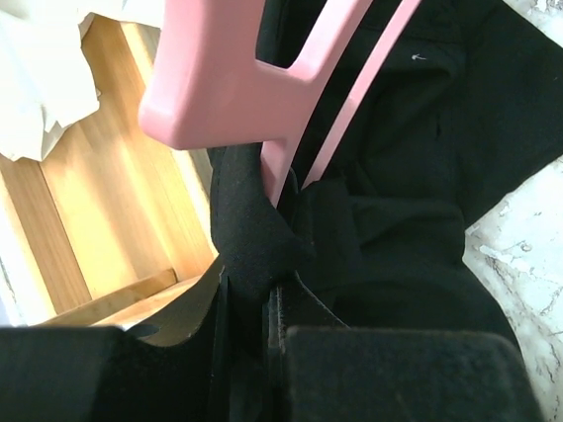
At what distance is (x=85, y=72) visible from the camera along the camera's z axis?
0.32 meters

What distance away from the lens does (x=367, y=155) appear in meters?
0.28

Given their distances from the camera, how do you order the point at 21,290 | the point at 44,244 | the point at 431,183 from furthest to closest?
1. the point at 21,290
2. the point at 44,244
3. the point at 431,183

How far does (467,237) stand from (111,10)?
330mm

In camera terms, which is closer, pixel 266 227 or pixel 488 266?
pixel 266 227

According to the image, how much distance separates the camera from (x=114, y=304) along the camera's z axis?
31.2cm

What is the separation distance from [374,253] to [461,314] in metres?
0.07

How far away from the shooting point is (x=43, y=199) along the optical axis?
0.42 meters

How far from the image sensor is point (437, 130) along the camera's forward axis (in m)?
0.27

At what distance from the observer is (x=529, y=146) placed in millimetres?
259

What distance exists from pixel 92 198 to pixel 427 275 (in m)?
0.35

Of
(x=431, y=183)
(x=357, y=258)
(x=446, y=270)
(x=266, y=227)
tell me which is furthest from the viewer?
(x=431, y=183)

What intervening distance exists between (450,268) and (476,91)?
0.400 ft

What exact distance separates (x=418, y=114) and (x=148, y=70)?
8.26 inches

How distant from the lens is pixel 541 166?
0.26m

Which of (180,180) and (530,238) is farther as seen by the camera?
(180,180)

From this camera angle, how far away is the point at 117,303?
315 mm

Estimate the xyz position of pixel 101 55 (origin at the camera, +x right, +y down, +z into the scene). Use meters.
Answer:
(-0.181, -0.156, 0.382)

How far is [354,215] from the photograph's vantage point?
8.94 inches

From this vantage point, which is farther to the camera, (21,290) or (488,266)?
(21,290)

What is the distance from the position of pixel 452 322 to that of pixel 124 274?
1.066ft

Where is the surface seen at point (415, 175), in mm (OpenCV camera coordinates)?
(94, -25, 275)

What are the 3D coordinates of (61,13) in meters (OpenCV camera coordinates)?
(-0.190, -0.171, 0.327)
